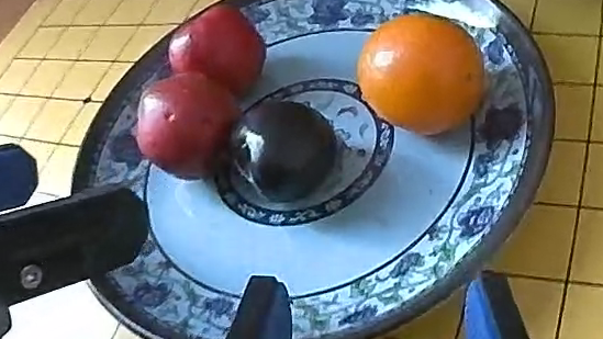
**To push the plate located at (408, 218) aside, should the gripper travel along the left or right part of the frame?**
right

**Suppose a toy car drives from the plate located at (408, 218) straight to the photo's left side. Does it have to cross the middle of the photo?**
yes

